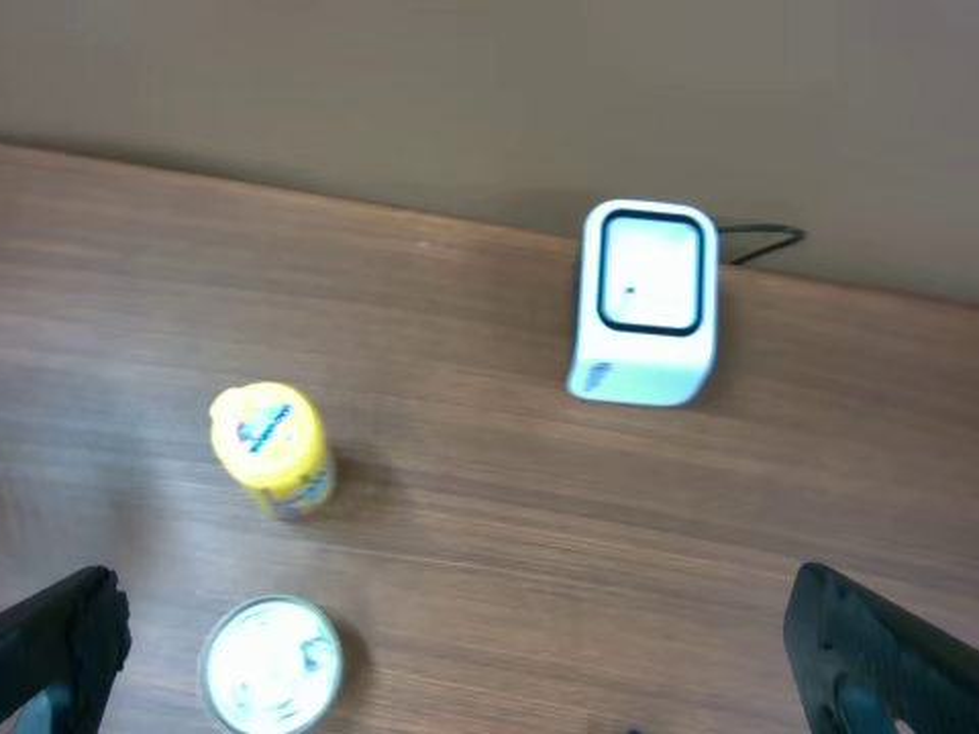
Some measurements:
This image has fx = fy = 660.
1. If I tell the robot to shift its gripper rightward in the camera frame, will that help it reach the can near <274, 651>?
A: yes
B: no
B
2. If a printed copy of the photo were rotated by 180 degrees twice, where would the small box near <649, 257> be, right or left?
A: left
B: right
B
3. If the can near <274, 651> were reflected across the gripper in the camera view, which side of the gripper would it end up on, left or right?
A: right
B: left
A
